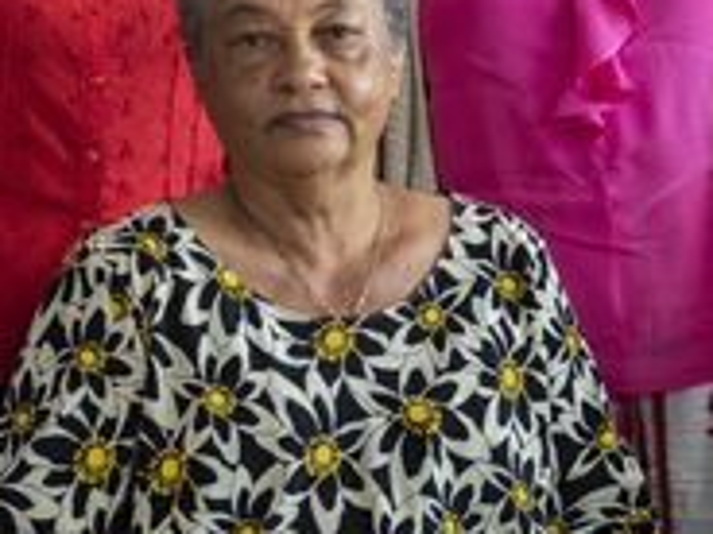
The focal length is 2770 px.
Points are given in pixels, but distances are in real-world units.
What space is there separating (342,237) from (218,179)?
17.2 inches

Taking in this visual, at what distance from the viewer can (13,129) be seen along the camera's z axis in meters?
2.85

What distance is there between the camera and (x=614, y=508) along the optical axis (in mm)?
2561

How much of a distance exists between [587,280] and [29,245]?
0.62 m

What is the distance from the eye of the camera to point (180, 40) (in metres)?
2.94

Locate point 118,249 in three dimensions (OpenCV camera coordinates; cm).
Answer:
(-22, -2, 254)

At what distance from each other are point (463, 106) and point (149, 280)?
66cm

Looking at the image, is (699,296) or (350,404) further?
(699,296)

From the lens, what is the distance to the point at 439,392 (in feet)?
8.26

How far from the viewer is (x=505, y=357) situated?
101 inches

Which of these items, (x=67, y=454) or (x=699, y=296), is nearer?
(x=67, y=454)

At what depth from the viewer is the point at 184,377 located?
97.9 inches

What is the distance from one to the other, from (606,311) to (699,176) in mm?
193

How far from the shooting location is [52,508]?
245 cm

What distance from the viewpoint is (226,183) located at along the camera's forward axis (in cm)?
267

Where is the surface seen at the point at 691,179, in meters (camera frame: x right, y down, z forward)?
(0.37, -0.10, 3.08)

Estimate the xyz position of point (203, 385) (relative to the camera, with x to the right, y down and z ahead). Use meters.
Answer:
(-0.14, 0.11, 2.48)

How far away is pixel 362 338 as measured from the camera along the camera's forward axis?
253 centimetres

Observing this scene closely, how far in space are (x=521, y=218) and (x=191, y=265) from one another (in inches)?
17.1

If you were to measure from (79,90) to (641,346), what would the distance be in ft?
2.24
